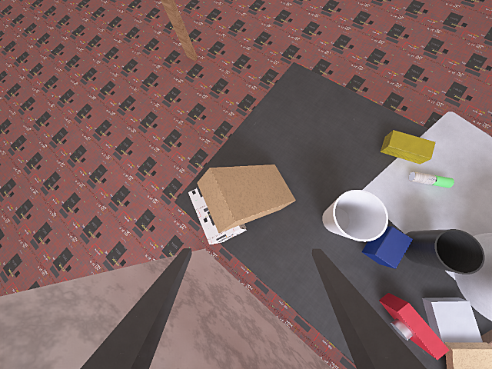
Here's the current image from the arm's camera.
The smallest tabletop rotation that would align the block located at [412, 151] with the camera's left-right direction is 24 deg.
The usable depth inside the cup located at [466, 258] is 79mm.
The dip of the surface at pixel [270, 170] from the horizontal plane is 49 deg.
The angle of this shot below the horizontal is 74 deg.
